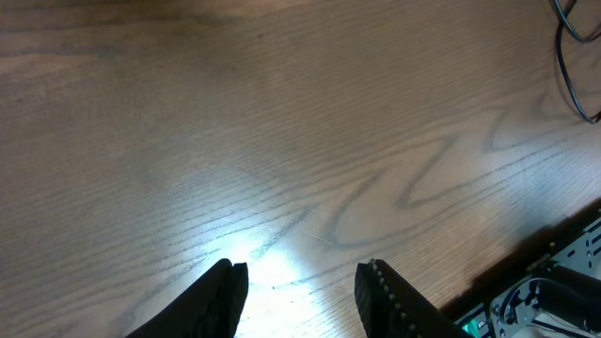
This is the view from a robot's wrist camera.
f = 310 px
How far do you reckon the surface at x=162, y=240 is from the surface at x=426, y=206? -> It comes to 28.0 cm.
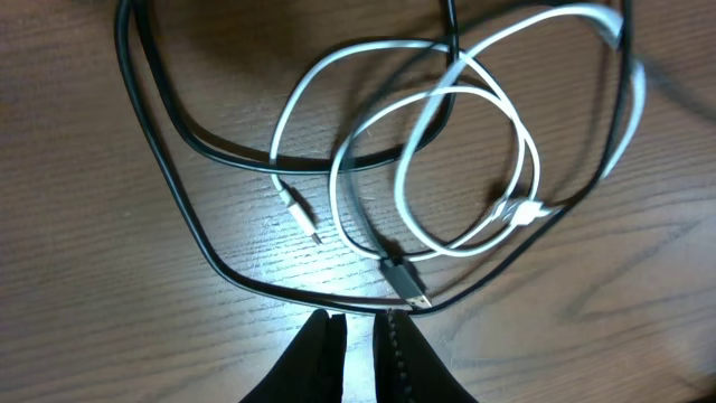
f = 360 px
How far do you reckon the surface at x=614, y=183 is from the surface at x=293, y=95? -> It comes to 19.3 cm.
